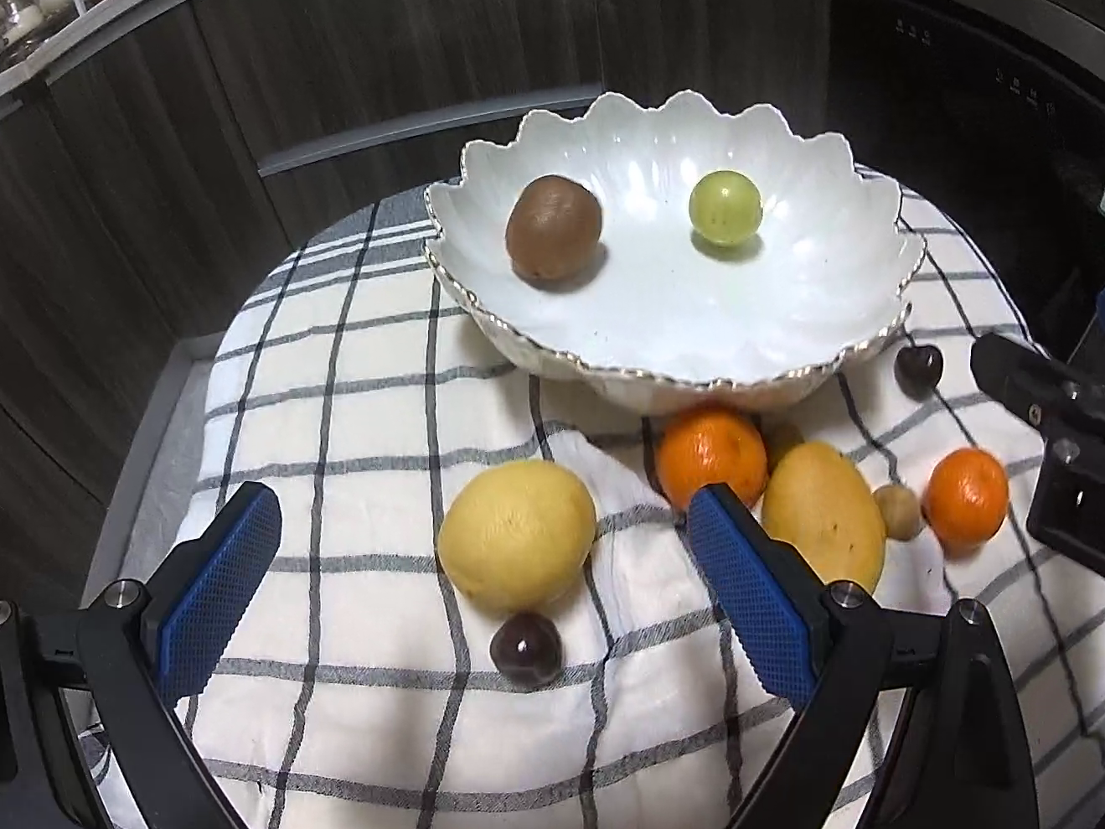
To pick up the brown kiwi, how wide is it across? Reply in plain English.
I'd say 5.7 cm.
Between the checked cloth and the lemon, what's closest to the camera? Reply in plain English.
That's the lemon.
What's the depth of the green grape in this frame? Reply in plain English.
Approximately 28.6 cm.
Which object lies further away from the lens, the white scalloped bowl or the mango? Reply in plain English.
I'd go with the white scalloped bowl.
